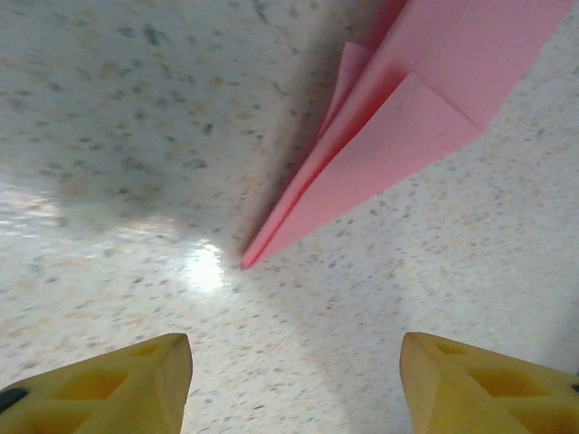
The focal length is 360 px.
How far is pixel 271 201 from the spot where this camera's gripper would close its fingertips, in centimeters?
5.9

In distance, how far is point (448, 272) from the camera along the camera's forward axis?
0.210 metres

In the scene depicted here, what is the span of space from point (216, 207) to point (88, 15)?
6.5cm

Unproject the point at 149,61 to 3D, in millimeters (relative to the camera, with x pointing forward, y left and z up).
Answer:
(96, 39, 44)

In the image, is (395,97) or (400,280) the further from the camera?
(400,280)

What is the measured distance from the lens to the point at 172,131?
0.352 ft

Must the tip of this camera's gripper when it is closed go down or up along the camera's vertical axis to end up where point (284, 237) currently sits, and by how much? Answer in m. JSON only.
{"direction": "up", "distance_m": 0.028}

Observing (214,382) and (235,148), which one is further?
(214,382)

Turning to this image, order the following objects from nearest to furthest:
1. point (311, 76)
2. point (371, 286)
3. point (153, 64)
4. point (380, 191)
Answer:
point (153, 64), point (311, 76), point (380, 191), point (371, 286)

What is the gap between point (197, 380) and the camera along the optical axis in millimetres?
165

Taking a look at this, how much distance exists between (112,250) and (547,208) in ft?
0.815

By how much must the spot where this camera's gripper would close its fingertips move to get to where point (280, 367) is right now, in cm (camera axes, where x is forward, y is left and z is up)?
(9.3, 0.7, -4.3)

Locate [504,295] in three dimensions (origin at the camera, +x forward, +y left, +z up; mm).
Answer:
(258, -157, -55)

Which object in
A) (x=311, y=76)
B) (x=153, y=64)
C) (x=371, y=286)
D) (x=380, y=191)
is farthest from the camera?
(x=371, y=286)

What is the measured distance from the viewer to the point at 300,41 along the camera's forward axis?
0.110 meters

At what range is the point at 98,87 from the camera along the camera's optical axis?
0.094m

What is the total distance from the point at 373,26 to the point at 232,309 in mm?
121

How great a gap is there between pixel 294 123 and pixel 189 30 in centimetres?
4.3

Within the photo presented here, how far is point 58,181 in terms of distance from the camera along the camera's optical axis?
10.1 cm

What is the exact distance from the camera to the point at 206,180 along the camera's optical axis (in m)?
0.119

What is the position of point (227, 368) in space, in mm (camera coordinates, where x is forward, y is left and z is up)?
(169, 30, -71)

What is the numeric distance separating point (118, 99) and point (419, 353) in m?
0.102

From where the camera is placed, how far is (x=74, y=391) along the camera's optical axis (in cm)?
7.0

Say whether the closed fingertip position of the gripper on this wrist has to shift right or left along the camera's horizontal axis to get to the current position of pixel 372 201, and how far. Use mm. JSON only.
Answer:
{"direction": "right", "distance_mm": 34}

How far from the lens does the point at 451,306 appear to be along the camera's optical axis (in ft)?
0.763

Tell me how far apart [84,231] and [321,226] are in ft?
0.288

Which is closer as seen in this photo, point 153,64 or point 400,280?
point 153,64
